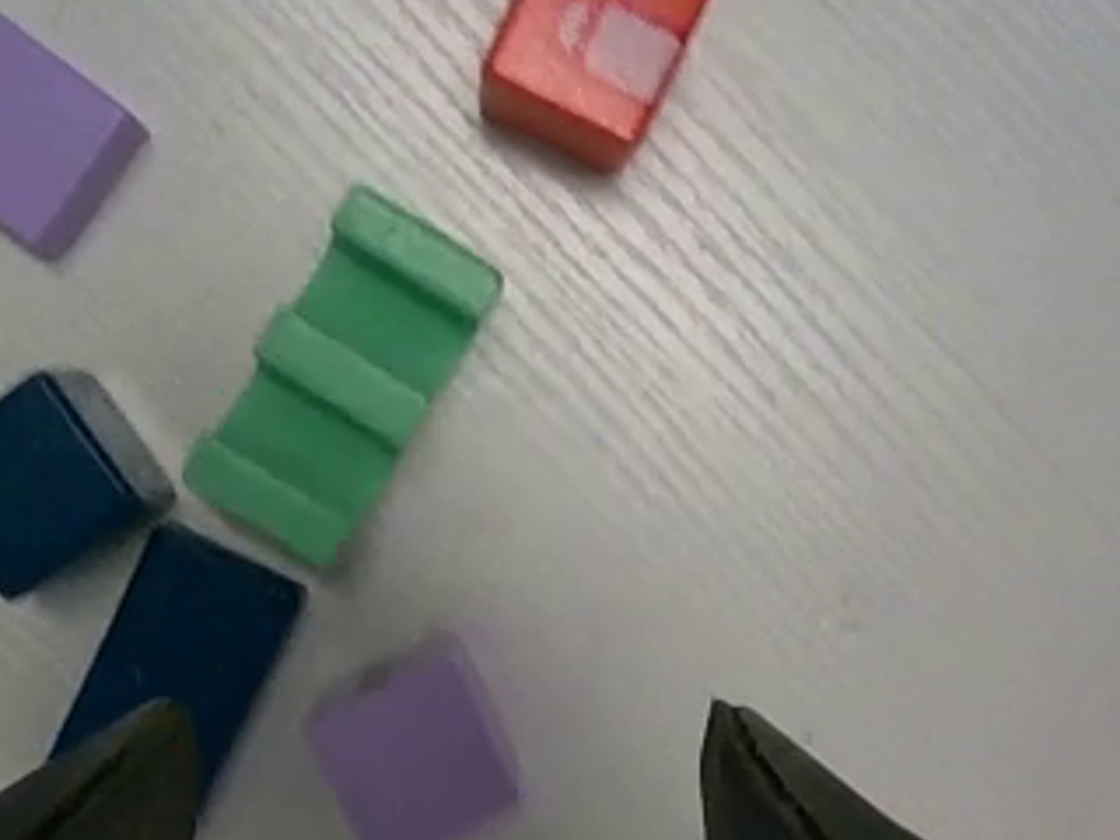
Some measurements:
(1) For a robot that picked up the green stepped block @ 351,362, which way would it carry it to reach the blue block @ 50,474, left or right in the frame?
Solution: left
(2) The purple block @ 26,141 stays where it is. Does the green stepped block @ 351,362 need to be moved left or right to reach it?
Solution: left
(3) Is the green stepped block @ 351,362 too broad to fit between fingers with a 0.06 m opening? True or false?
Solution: false
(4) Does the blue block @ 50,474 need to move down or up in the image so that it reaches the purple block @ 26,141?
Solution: up
